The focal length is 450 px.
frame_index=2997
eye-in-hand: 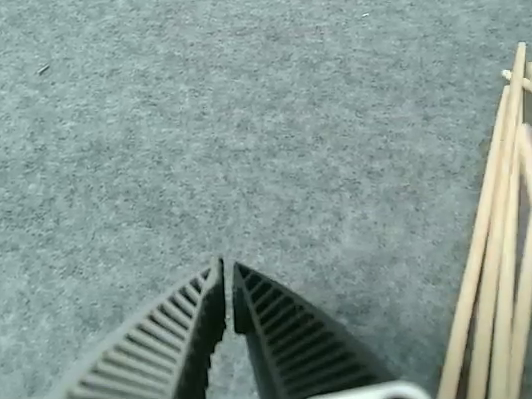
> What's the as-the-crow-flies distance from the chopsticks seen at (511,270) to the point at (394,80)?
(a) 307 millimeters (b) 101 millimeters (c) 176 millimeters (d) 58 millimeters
(b)
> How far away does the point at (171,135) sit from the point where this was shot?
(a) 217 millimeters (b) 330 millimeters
(a)
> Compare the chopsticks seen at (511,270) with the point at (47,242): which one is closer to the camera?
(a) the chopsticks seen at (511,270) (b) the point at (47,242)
(a)
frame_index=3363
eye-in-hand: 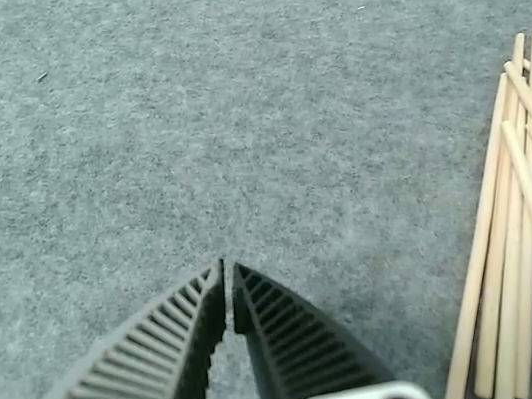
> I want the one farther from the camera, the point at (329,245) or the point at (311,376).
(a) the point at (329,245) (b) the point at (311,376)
(a)
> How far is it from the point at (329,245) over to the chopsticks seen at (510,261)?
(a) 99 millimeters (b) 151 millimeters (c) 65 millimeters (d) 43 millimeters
(c)
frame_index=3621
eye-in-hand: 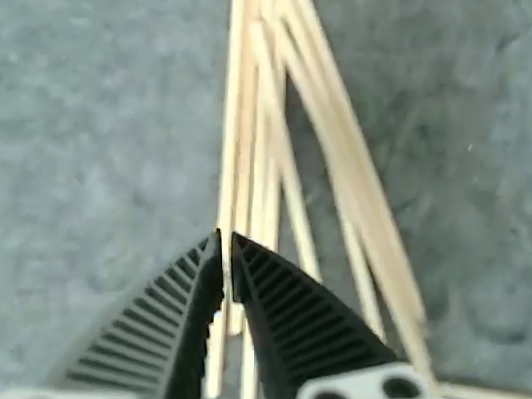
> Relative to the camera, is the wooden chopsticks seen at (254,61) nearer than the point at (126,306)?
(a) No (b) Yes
(a)
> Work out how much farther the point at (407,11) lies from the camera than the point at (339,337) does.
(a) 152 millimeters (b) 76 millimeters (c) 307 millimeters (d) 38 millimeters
(b)
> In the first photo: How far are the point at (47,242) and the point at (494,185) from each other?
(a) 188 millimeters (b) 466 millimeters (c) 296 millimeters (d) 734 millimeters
(a)
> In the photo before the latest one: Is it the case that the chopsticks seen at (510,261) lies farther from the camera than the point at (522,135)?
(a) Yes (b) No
(b)
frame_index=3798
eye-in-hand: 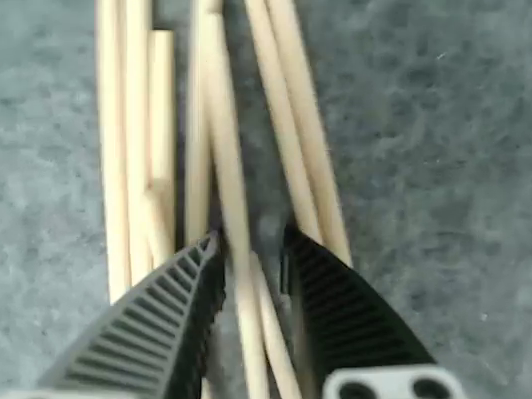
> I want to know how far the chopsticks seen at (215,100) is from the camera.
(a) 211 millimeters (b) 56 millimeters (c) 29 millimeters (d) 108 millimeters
(d)
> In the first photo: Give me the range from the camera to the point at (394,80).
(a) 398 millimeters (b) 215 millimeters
(b)
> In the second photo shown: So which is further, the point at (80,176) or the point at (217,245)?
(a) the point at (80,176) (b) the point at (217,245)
(a)
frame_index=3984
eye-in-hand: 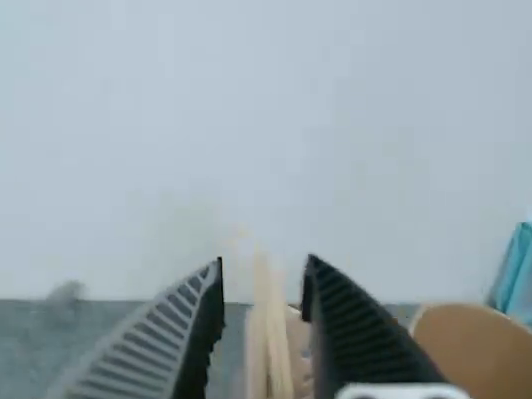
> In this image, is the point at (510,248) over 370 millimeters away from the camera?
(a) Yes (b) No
(a)
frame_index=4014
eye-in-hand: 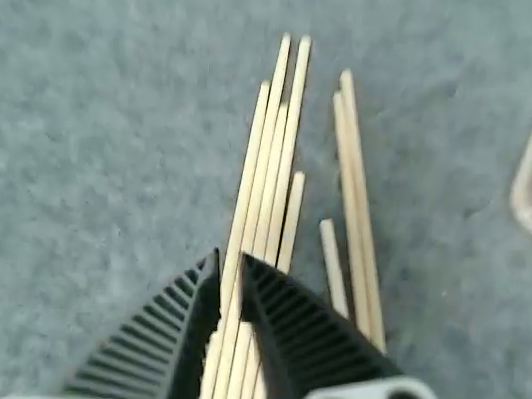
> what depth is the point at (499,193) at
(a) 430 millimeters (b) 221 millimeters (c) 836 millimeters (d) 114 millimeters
(b)
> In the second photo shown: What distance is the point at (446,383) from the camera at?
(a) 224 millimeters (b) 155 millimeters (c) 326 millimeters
(b)
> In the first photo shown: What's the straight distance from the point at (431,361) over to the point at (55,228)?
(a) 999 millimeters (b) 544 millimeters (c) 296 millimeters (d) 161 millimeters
(d)
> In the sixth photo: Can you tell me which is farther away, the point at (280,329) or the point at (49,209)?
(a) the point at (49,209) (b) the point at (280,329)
(a)
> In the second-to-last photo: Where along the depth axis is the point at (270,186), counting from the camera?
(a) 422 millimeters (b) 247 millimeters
(a)
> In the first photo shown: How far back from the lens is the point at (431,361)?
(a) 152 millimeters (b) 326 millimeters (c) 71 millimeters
(a)
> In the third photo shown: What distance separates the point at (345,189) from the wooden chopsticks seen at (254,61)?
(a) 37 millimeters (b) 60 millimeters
(b)
